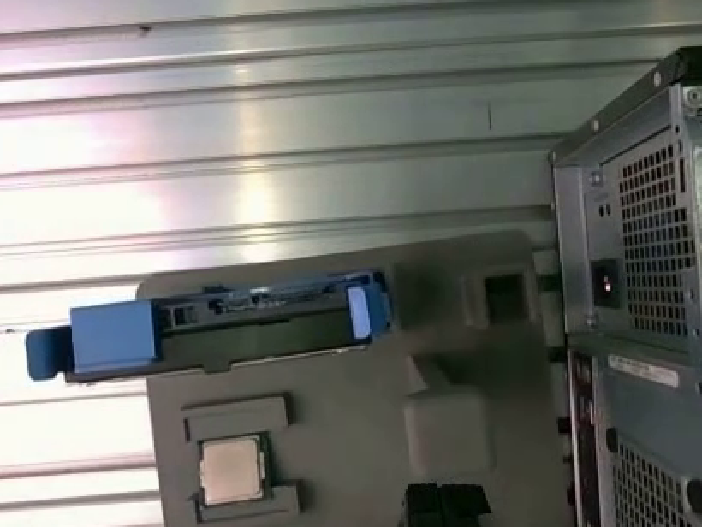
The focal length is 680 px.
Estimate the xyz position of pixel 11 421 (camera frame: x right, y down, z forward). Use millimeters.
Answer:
(-188, 88, 388)

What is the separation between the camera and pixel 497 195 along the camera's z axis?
0.378 m

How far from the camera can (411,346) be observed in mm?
370

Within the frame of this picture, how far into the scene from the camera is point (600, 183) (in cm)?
33.1

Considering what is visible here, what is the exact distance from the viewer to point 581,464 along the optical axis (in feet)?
1.157

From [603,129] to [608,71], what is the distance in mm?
118

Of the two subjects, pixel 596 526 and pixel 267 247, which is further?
pixel 267 247

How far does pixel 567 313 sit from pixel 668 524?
138mm

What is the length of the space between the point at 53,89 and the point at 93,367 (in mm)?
233

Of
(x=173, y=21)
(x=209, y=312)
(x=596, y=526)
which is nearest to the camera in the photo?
(x=209, y=312)

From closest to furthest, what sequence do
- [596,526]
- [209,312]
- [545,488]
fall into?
[209,312] < [596,526] < [545,488]

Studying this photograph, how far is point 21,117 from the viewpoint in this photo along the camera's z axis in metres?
0.394

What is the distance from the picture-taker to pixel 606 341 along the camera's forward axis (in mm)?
314

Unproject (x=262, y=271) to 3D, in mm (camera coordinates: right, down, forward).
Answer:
(-48, 4, 382)

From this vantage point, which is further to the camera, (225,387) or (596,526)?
(225,387)

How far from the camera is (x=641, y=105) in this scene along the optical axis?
240 mm

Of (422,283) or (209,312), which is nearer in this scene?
(209,312)

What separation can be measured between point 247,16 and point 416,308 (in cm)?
19.2

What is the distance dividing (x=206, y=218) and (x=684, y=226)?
0.835 feet

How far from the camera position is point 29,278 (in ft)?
1.280

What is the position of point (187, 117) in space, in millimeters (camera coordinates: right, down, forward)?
(-92, -83, 389)

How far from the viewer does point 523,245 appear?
371 millimetres

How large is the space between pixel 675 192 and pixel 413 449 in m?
0.123
